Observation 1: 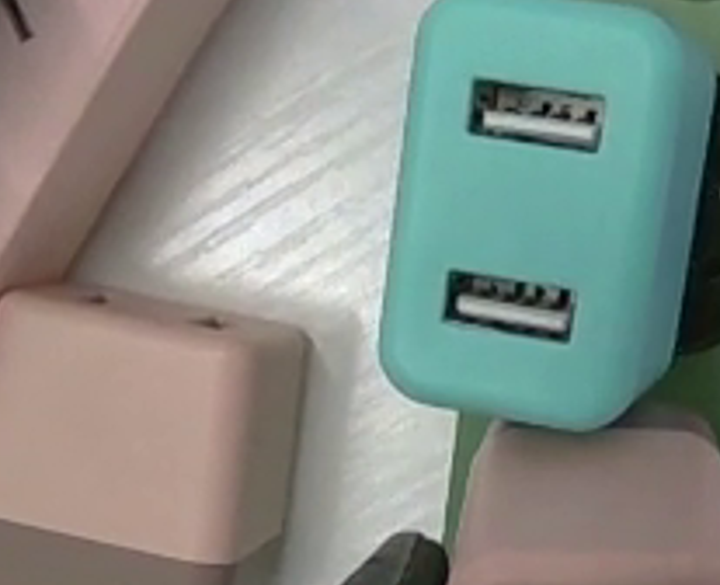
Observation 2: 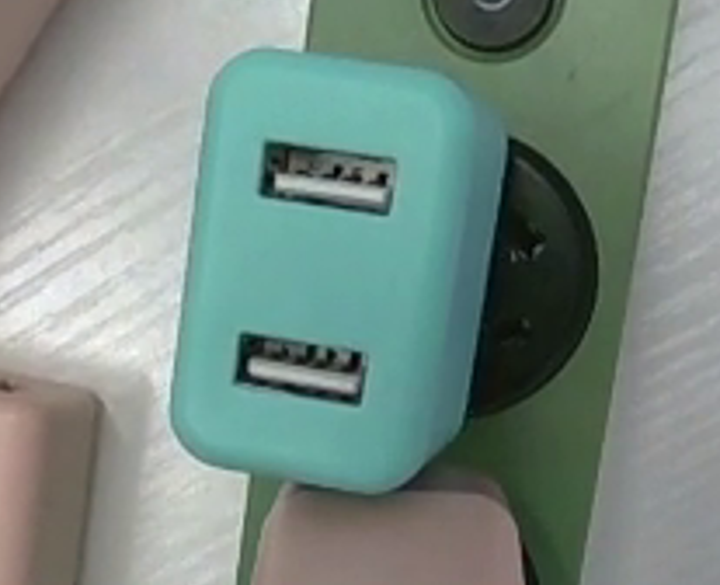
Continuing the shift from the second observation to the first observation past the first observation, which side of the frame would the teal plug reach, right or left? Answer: right
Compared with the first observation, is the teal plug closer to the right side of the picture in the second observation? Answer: no
